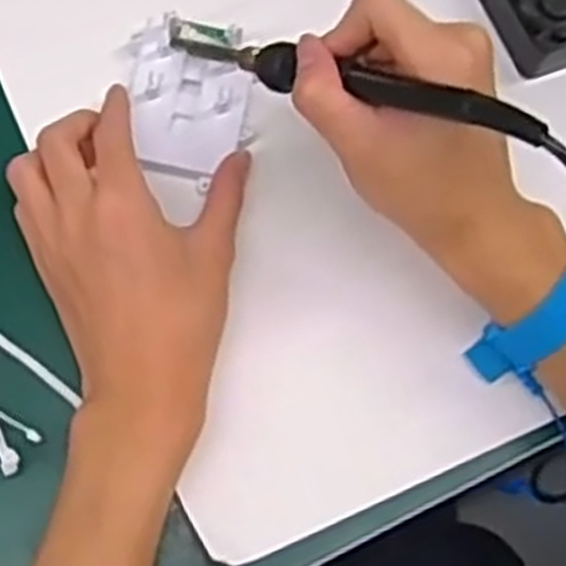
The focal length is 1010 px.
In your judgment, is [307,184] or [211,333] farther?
[307,184]

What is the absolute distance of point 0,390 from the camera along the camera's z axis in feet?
1.490

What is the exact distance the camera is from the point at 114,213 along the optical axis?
429mm

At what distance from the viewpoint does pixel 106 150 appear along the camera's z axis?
0.452 meters

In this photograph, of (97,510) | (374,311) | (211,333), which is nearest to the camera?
(97,510)

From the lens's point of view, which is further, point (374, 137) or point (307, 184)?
point (307, 184)

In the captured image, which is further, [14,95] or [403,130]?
[14,95]

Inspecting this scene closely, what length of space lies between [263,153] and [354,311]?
9.0 centimetres

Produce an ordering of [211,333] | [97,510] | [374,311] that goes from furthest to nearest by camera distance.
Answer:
[374,311]
[211,333]
[97,510]

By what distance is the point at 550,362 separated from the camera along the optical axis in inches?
17.95

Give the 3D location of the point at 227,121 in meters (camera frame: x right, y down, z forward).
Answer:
(-0.028, -0.081, 0.500)

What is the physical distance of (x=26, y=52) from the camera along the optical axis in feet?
1.667

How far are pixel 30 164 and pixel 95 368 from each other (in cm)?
9.8

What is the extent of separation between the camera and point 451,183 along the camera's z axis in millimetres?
418

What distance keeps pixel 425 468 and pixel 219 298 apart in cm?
12.1

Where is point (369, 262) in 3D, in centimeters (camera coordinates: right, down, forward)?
(4.2, -1.0, 49.2)

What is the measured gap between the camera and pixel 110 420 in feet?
1.364

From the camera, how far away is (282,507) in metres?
0.451

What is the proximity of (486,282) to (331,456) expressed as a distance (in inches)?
4.11

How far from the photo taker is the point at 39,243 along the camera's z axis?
450mm

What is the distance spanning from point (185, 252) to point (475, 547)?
1.140ft

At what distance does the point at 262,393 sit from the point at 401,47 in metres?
0.169

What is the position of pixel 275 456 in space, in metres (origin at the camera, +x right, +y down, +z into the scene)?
(-0.004, 0.078, 0.459)
